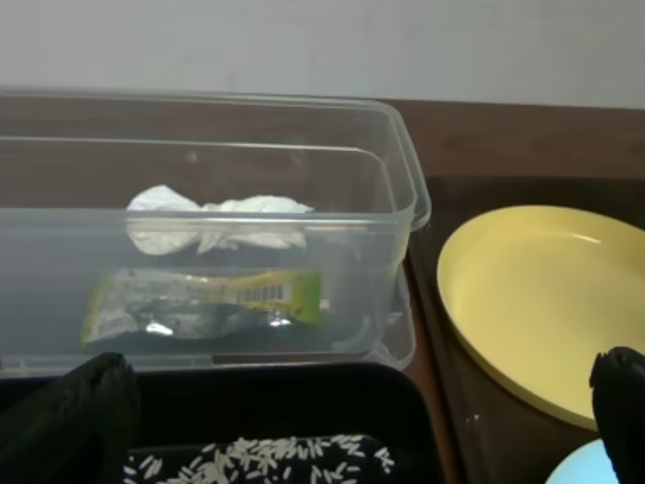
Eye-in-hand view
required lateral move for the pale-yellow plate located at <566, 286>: right
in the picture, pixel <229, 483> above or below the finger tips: below
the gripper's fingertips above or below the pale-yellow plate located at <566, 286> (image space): below
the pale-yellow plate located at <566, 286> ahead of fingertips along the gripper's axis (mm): 224
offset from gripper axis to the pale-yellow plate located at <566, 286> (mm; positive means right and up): [134, -146]
